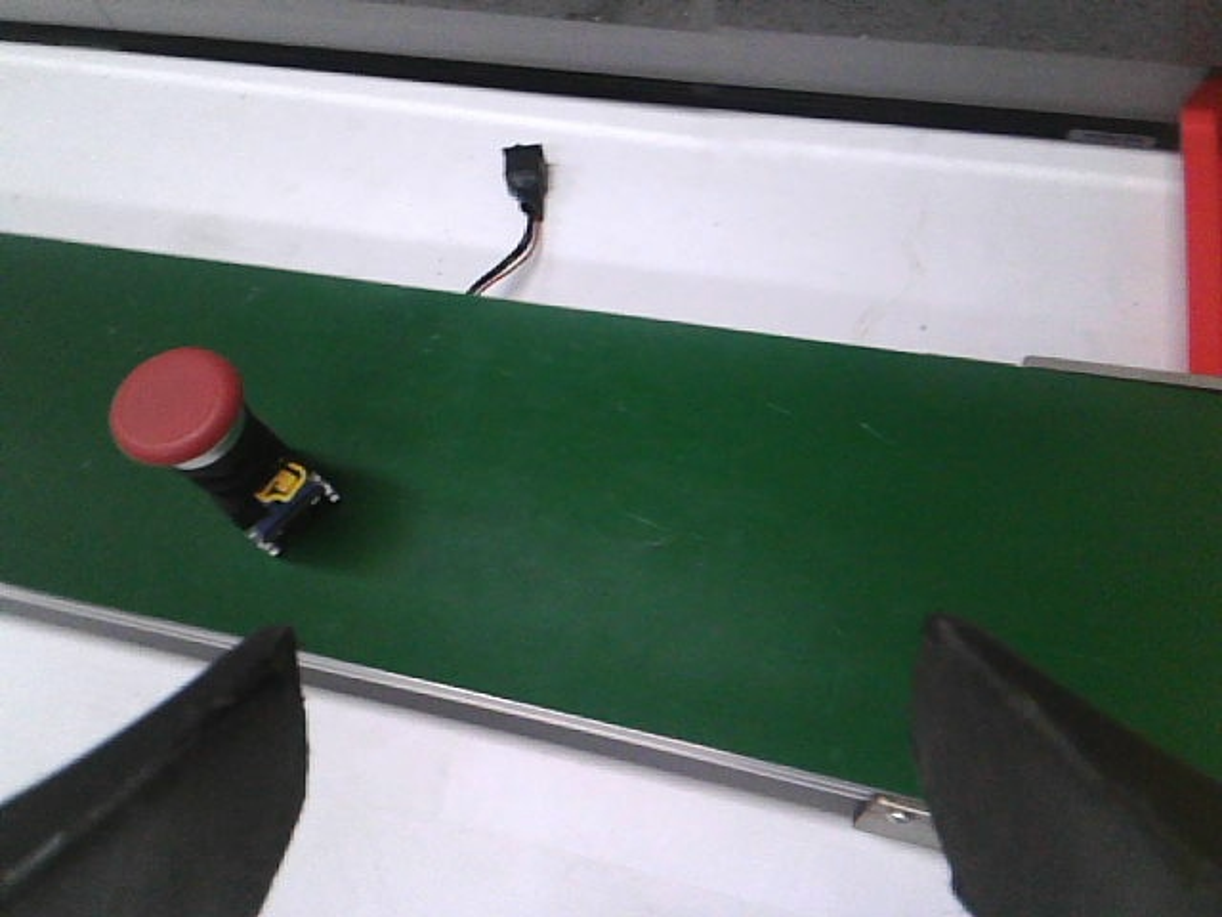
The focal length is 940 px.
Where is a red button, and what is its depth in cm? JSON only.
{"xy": [176, 409], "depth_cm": 26.0}
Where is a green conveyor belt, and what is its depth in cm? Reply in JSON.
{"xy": [673, 530], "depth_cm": 31.1}
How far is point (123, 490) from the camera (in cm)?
34.3
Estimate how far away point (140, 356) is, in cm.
37.0
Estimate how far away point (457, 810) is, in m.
0.34
